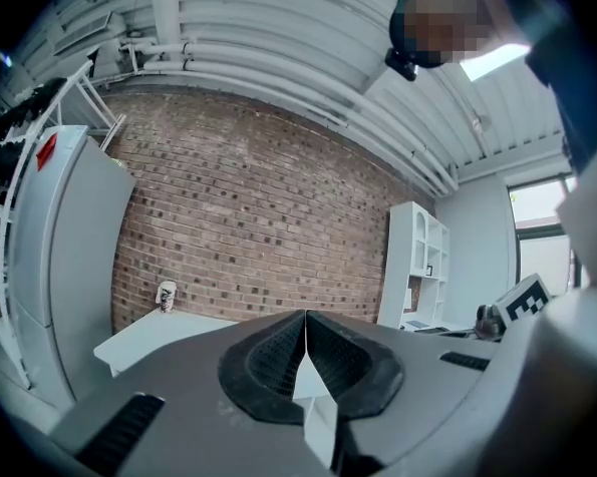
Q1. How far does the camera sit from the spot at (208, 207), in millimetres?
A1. 886

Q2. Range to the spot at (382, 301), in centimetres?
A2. 121

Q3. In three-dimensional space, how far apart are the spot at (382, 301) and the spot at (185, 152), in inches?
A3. 78

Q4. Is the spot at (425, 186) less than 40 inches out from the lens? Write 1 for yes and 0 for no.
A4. 0

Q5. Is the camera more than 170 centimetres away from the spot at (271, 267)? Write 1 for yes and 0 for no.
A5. 0

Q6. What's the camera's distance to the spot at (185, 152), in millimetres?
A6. 844

